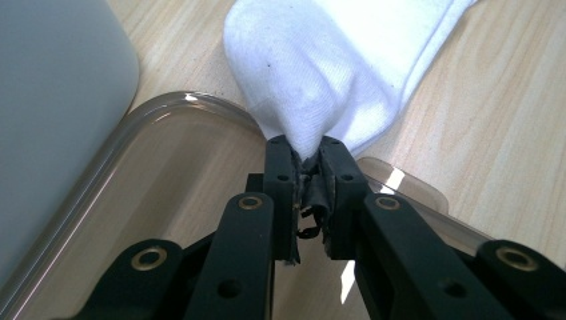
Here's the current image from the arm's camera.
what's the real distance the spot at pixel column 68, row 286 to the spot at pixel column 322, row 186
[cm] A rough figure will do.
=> Around 11 centimeters.
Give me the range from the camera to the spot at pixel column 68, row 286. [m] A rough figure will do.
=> Maybe 0.12 meters.
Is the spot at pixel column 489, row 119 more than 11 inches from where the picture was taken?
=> nope
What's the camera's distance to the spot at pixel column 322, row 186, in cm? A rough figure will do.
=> 9 centimeters, roughly.
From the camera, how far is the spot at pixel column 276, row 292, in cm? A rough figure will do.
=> 12 centimeters or so.
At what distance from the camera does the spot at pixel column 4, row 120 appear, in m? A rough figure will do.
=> I'd say 0.08 meters.
